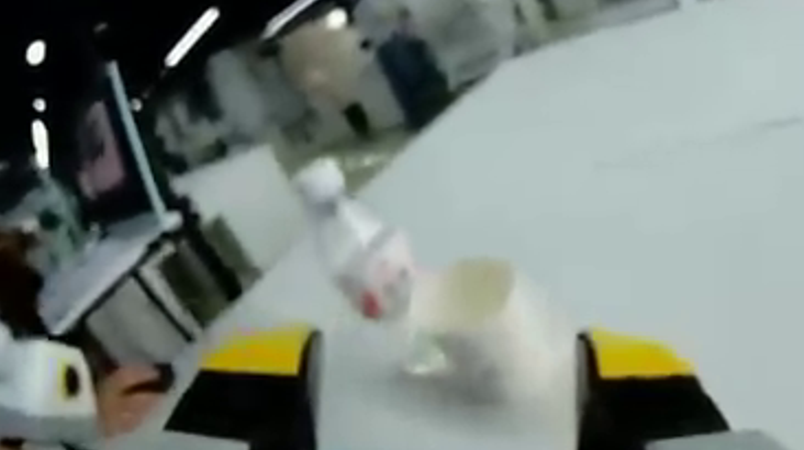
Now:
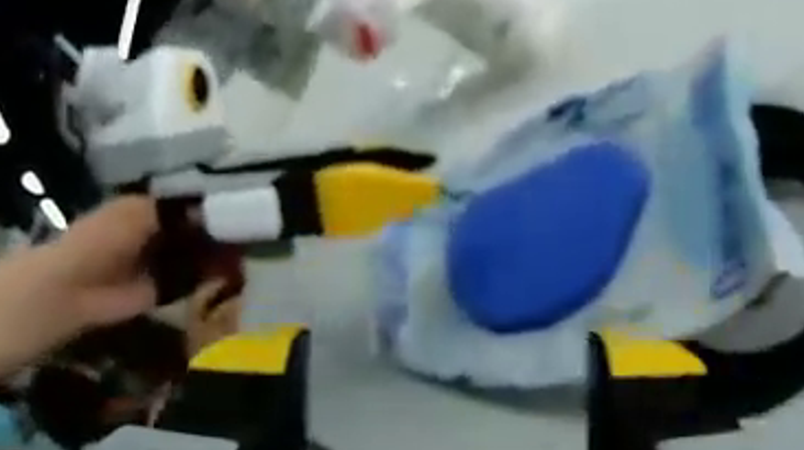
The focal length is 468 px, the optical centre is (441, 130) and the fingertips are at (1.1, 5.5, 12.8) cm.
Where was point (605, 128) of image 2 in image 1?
out of view
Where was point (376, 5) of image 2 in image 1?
[393, 284]
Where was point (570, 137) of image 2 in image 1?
out of view
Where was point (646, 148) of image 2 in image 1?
out of view
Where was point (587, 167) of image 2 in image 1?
out of view
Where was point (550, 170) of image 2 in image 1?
out of view
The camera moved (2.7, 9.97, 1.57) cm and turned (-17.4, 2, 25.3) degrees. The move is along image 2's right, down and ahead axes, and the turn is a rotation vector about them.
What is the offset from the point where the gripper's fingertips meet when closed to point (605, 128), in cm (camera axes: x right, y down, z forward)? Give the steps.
In image 1: out of view, so can't triangulate
Depth ≈ 18.7 cm
Right of the camera ≈ 6.8 cm
Down from the camera ≈ -0.1 cm
Offset = (right, down, depth) - fingertips = (6.8, -0.1, 18.7) - (1.1, 5.5, 12.8) = (5.7, -5.6, 5.9) cm
Is that point where the fingertips would close? no
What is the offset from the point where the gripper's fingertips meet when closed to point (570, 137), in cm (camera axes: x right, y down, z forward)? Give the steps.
In image 1: out of view, so can't triangulate
Depth ≈ 20.6 cm
Right of the camera = (x - centre x) × depth / focal length = (570 - 441) × 20.6 / 468 = 5.7 cm
Down from the camera = (y - centre y) × depth / focal length = (137 - 130) × 20.6 / 468 = 0.3 cm
Offset = (right, down, depth) - fingertips = (5.7, 0.3, 20.6) - (1.1, 5.5, 12.8) = (4.6, -5.2, 7.8) cm
Is that point where the fingertips would close? no
